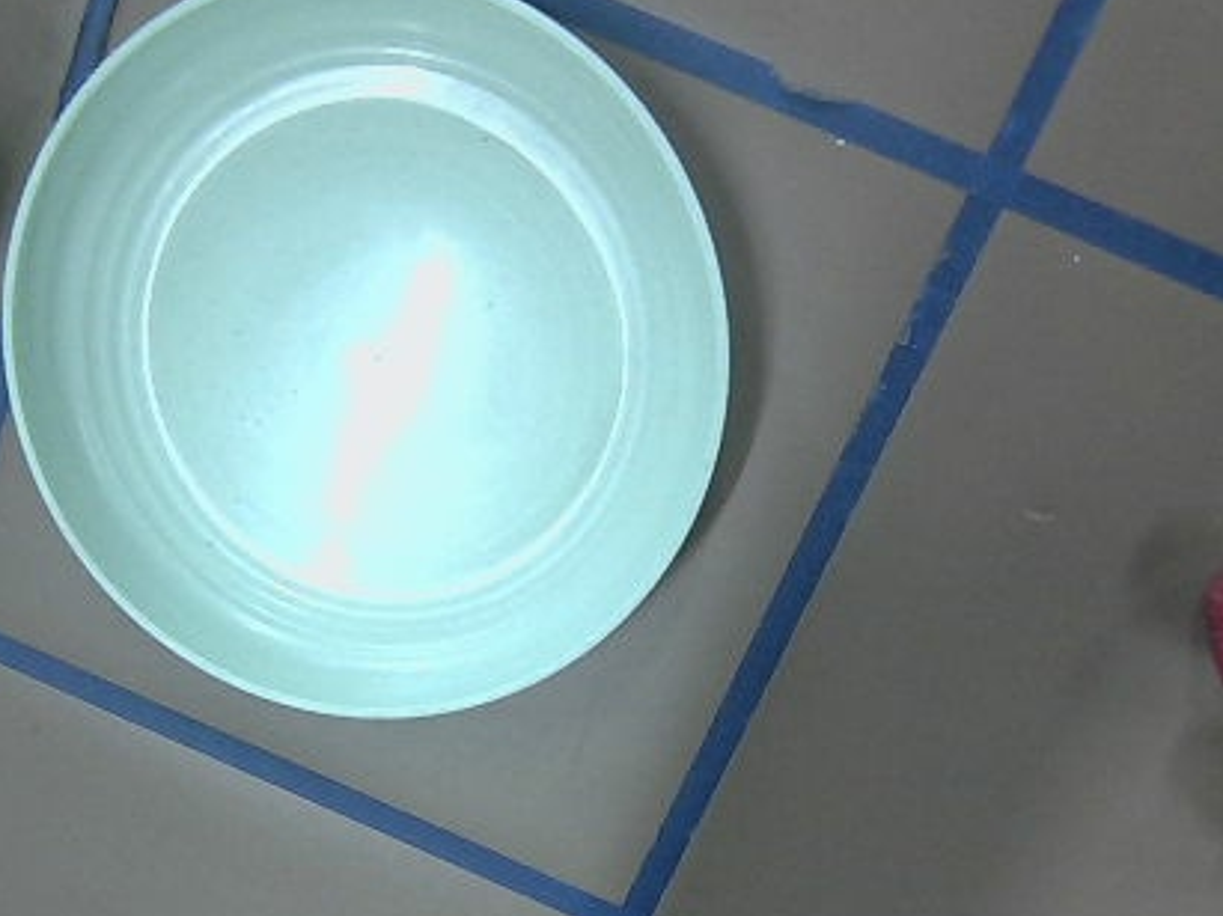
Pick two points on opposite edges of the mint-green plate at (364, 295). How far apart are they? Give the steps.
Real size ≈ 19.4 cm
Edges: (29, 450), (703, 225)
Size in the image = √((703 - 29)² + (450 - 225)²) = 711 px
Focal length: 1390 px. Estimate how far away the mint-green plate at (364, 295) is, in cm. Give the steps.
Depth = focal length · real size / size in the image = 1390 · 19.4 / 711 = 37.9 cm
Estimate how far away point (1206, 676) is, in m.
0.383
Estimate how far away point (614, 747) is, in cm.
41.2
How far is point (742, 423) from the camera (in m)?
0.381
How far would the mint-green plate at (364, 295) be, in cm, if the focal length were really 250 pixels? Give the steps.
Depth = focal length · real size / size in the image = 250 · 19.4 / 711 = 6.8 cm
